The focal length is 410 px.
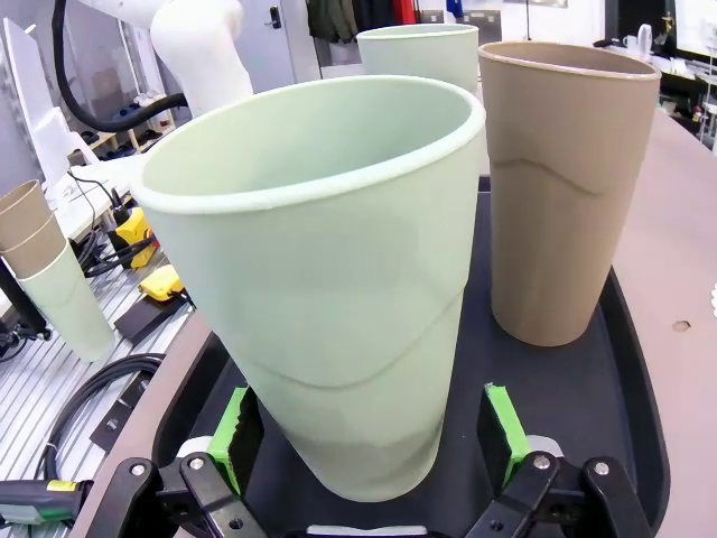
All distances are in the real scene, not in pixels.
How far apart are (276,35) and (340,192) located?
381.8 centimetres

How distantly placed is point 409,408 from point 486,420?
3.1cm

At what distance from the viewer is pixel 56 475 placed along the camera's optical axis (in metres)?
0.33

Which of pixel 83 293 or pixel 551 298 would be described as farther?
pixel 83 293

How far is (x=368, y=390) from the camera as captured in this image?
0.323 feet

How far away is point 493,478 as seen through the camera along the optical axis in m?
0.11

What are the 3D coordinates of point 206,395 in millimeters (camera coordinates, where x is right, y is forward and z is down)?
(-92, 227, 68)

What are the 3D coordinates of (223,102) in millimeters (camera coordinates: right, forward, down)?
(-207, 553, -273)

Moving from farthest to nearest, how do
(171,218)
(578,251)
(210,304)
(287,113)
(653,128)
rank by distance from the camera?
(653,128) → (578,251) → (287,113) → (210,304) → (171,218)

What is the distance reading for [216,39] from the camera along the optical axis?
46.3 centimetres

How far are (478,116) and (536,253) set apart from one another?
0.408 feet

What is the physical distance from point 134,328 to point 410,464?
474mm

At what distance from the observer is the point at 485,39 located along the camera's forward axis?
316.4 cm

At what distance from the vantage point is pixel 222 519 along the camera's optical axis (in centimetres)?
7.5

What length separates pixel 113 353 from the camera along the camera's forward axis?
1.571ft

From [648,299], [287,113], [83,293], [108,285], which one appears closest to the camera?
[287,113]

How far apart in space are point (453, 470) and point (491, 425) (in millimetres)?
70

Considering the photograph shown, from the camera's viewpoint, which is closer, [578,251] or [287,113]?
[287,113]

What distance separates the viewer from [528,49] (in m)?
0.18

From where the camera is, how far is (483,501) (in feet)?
0.52

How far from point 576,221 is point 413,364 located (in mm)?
112

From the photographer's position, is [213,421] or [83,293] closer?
[213,421]

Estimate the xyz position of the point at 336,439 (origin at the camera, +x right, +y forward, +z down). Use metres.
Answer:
(-0.007, 0.118, 0.048)
